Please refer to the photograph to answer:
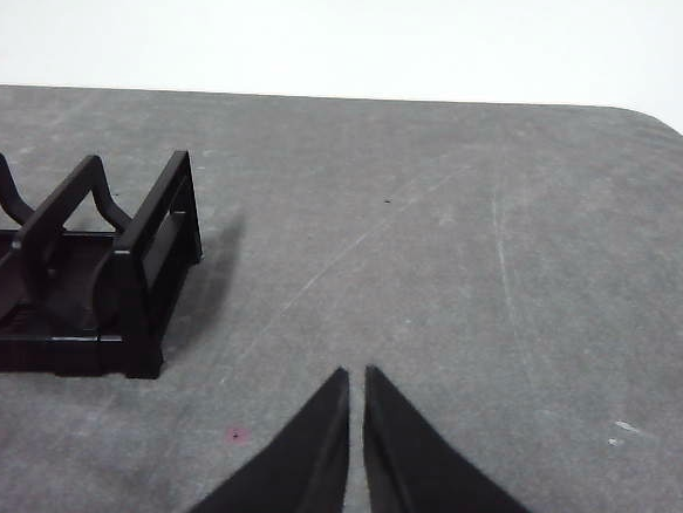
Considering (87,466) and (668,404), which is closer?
(87,466)

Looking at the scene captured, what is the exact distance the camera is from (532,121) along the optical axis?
2.139ft

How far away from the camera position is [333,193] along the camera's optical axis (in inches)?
18.24

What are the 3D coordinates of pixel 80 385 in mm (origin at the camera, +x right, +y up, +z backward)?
(-133, -66, -273)

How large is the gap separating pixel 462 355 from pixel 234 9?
528 millimetres

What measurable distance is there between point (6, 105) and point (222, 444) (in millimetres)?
549

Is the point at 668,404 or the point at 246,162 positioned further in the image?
the point at 246,162

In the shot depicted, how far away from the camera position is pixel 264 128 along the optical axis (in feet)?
1.933

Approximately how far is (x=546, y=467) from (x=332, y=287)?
16.6cm

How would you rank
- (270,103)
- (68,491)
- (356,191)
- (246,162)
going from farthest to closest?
(270,103)
(246,162)
(356,191)
(68,491)

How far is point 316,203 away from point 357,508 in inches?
10.74

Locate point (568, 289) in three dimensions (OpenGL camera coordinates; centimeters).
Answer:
(15.5, -2.3, -35.8)

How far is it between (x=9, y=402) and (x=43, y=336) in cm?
3.4

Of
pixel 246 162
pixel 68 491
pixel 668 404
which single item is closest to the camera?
pixel 68 491

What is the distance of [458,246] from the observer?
398 mm

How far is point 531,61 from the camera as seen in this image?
2.203 feet

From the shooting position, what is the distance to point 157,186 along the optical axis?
0.963 ft

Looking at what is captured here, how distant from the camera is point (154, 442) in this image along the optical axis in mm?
247

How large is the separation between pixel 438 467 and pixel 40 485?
214mm

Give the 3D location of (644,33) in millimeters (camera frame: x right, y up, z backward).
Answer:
(378, 278, -651)

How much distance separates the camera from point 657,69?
675 millimetres

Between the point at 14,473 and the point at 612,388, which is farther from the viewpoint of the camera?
the point at 612,388

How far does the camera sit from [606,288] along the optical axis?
0.359 metres
